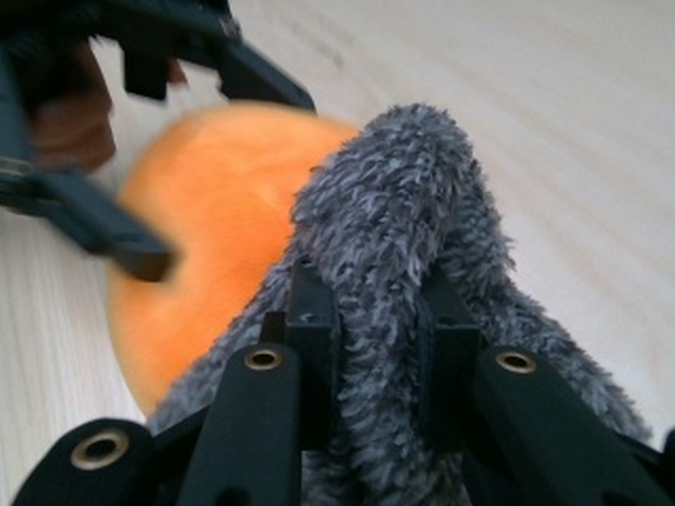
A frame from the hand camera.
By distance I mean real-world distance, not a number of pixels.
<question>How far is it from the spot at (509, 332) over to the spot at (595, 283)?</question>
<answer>0.140 metres</answer>
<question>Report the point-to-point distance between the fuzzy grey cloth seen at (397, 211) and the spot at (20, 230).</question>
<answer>0.267 metres</answer>
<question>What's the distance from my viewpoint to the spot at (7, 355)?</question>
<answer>0.208 metres</answer>
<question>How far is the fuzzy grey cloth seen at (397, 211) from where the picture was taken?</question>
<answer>0.083 metres</answer>
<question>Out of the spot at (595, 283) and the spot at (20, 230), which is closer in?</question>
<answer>The spot at (595, 283)</answer>
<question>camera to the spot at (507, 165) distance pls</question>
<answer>0.261 metres</answer>
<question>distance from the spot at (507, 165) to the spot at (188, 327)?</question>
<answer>0.206 metres</answer>
